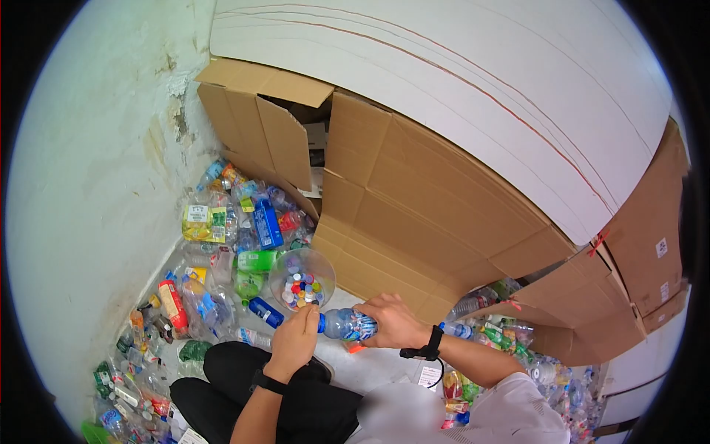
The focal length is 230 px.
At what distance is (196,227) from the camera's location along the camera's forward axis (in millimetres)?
713

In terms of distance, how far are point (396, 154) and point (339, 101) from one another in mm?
171

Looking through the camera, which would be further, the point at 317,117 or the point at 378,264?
the point at 378,264

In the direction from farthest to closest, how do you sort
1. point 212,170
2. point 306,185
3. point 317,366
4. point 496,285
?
1. point 496,285
2. point 212,170
3. point 317,366
4. point 306,185

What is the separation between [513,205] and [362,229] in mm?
539

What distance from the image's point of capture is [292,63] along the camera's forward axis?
3.326ft

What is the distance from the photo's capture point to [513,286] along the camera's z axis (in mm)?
1007

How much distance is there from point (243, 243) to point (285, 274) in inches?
8.27

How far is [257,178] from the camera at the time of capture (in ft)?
2.735

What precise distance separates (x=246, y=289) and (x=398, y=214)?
1.995ft

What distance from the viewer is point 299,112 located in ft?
2.242

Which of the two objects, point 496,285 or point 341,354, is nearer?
point 341,354

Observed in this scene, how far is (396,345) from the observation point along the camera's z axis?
14.60 inches

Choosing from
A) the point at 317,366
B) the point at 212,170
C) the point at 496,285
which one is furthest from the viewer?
the point at 496,285

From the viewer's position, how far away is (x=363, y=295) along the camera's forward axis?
931mm

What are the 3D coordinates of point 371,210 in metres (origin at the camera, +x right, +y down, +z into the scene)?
(0.060, -0.050, 0.716)

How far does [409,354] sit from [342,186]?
1.566 ft

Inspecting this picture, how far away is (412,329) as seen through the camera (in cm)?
37.1

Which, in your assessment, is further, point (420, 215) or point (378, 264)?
point (378, 264)

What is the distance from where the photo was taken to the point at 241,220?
2.609ft

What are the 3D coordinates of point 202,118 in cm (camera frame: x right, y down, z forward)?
(-53.0, -37.9, 60.6)

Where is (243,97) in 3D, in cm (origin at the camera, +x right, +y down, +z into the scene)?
(-25.5, -29.9, 42.2)

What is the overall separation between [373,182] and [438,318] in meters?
0.690
